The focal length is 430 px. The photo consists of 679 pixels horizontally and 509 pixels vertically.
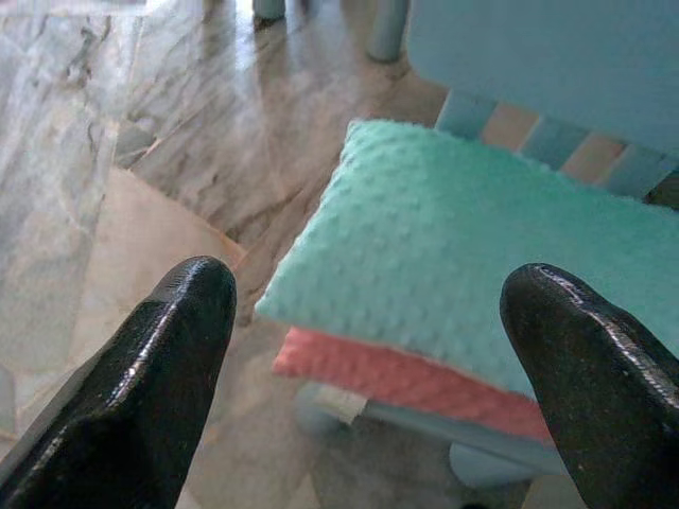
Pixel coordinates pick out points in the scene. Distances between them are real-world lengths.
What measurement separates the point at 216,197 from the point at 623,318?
886mm

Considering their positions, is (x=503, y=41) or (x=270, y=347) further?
(x=270, y=347)

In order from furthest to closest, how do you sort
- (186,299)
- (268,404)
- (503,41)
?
(268,404), (503,41), (186,299)

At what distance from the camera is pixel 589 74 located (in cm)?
36.6

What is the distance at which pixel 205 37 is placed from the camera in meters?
1.092

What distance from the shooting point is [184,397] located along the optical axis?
0.073 meters

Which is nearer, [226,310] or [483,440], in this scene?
[226,310]

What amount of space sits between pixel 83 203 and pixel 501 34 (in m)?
0.830

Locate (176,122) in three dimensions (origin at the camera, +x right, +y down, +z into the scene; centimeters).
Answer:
(-37.3, -29.9, 96.8)

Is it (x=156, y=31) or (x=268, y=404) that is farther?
(x=156, y=31)

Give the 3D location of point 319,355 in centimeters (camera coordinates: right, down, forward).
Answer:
(-2.1, 9.6, 41.1)

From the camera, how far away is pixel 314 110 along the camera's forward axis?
1016mm

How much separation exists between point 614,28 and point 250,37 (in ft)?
3.195

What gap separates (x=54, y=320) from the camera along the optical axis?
29.95 inches

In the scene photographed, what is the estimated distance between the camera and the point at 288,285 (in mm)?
349

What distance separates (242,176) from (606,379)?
2.989 feet

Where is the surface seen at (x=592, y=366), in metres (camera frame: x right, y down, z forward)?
(0.042, 0.019, 0.072)

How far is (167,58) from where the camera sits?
104.9 centimetres

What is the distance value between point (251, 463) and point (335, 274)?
0.490 m

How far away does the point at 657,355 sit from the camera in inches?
2.58

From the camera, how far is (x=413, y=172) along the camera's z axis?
372 mm

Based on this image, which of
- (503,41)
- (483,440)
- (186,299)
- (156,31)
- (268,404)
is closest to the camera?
(186,299)

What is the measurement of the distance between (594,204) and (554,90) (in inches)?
4.26
